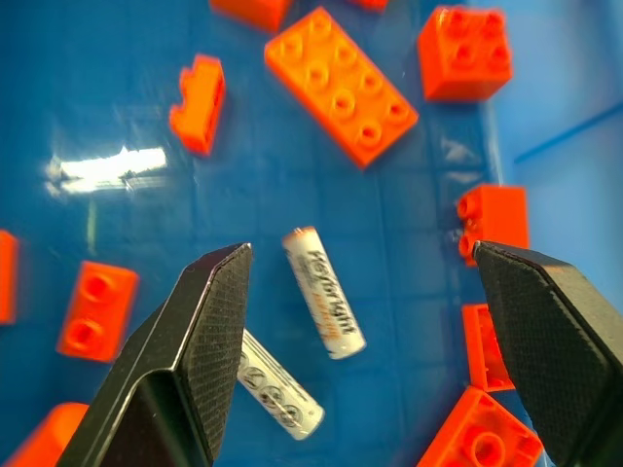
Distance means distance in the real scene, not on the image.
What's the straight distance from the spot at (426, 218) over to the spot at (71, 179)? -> 13.7 centimeters
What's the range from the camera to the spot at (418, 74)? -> 16.4 centimeters
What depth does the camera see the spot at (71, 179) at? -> 14.3 centimeters
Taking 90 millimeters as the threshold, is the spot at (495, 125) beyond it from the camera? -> yes
